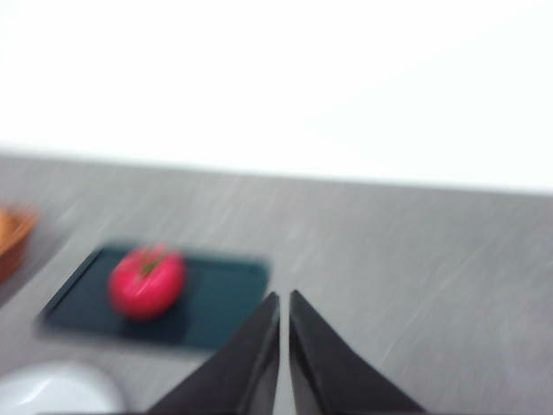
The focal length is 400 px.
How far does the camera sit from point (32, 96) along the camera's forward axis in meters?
0.82

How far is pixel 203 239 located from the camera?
0.64m

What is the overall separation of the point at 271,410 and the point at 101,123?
841 mm

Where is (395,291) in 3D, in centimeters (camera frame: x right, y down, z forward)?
(16.3, 11.5, 54.7)

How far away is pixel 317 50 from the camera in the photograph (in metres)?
0.68

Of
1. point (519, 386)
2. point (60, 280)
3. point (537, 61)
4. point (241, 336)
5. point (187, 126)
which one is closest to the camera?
point (241, 336)

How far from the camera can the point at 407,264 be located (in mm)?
594

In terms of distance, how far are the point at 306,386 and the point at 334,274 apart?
0.50 meters

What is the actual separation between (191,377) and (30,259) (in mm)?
624

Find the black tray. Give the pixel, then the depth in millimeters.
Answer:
(217, 303), 524 millimeters

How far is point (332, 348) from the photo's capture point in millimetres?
86

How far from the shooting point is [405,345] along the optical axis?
47.5cm

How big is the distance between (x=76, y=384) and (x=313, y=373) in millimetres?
428

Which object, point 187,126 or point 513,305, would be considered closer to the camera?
point 513,305

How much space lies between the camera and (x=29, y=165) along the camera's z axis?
83.3cm

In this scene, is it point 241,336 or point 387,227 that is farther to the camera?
point 387,227

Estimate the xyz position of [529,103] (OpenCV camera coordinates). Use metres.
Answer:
(0.427, -0.175, 0.675)

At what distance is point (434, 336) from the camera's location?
48.6 centimetres
